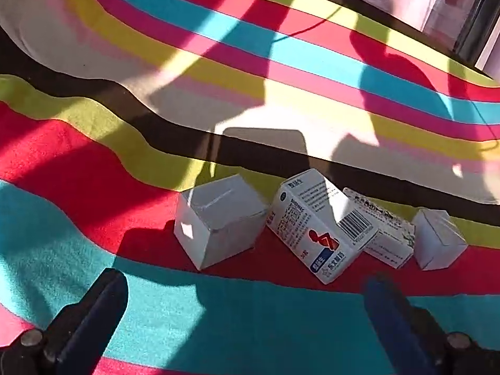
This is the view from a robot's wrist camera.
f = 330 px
> Pretend the robot grabs the plain white box @ (218,228) and brings it to the small white box @ (439,241). Does the gripper carry it left or right in the frame?
Right.
> Would moving the barcode left or right bring it to the horizontal centre of the image?
Left.
> Measured against the plain white box @ (218,228), does the flat box @ (387,236) sit left or right in the frame?
Right.
> The gripper's maximum opening is 10 centimetres. Is the plain white box @ (218,228) narrow enough to go between the fingers? Yes or no?
Yes.
